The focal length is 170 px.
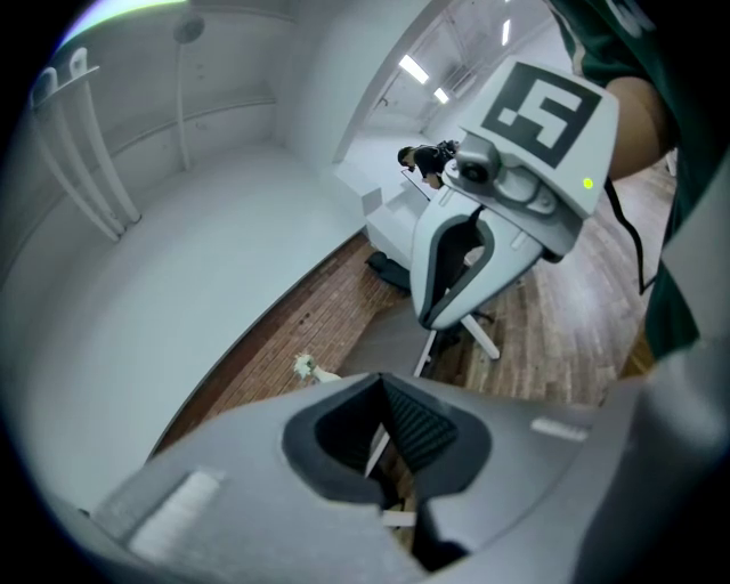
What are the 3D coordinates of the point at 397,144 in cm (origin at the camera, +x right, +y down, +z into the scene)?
(54.9, -291.2, 282.5)

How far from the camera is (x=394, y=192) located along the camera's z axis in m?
2.243

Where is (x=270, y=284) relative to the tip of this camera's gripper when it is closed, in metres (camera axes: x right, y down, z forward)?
(-0.716, -0.089, 1.024)

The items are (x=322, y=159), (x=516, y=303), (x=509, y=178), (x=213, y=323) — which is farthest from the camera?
(x=322, y=159)

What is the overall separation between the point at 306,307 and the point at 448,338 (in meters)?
1.407

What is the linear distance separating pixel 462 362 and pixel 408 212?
199.6 centimetres

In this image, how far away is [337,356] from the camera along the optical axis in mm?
1322

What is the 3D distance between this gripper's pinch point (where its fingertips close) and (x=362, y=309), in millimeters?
1477

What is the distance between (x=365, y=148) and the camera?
2.329 metres

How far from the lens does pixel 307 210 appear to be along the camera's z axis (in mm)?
1483

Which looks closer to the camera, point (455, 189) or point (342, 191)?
point (455, 189)

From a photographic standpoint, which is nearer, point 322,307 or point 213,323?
point 213,323

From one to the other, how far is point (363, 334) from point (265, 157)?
83.03 inches

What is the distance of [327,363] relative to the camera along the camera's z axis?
1.269 metres

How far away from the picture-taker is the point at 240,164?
1254mm

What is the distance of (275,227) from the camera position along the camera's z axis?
127.7cm

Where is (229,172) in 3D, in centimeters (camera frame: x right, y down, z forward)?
(-133.2, -111.3, 117.9)

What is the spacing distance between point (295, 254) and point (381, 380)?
1377 millimetres

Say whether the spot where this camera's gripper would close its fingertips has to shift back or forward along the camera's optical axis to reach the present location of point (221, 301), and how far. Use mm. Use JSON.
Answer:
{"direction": "forward", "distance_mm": 821}

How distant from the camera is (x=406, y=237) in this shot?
190.0 cm

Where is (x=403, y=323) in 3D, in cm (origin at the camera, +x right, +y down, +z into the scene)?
(19.8, 20.2, 100.7)

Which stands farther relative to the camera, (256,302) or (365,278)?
(365,278)

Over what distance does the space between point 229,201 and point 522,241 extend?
1801 mm

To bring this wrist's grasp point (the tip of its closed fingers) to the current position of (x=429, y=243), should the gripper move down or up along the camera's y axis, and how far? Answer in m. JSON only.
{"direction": "up", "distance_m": 0.090}

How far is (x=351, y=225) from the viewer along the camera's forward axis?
5.520 ft

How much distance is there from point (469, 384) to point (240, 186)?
2.553 meters

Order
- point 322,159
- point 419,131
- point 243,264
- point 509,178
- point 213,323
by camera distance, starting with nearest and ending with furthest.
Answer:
1. point 509,178
2. point 213,323
3. point 243,264
4. point 322,159
5. point 419,131
